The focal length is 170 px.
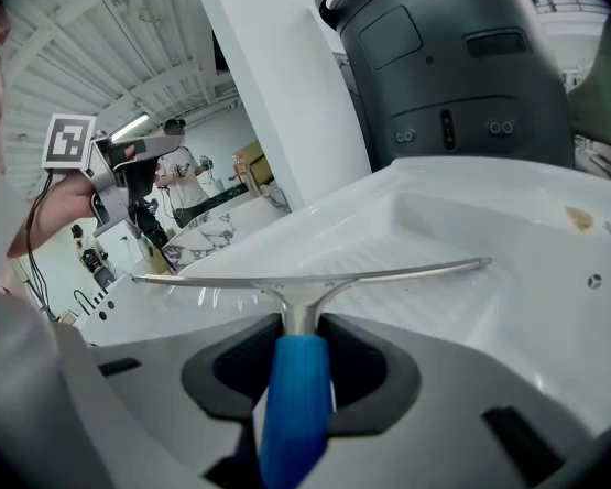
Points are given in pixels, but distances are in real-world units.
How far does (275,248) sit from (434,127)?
427 mm

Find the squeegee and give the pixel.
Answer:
(299, 316)

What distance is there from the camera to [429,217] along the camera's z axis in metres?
0.198

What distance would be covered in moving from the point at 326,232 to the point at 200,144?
3.863m

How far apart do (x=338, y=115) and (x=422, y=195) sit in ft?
1.025

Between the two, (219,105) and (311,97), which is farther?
(219,105)

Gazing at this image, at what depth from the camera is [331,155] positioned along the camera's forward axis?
0.383 m

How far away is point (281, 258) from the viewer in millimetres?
241

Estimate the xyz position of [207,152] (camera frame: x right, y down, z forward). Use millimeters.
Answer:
(-2026, -1873, 2820)

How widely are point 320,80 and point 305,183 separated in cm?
27.0

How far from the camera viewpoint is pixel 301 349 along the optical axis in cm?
8.4

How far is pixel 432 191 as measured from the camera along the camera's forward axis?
0.196m

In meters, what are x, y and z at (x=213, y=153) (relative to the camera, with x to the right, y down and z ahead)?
(-1.914, -1.855, 2.863)

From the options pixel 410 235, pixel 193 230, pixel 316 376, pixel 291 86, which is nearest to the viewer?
pixel 316 376

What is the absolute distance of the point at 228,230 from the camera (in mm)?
507

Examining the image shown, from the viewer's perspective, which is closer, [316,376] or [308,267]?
[316,376]

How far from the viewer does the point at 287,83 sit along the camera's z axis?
27.8 cm

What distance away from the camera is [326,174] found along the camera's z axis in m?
0.396
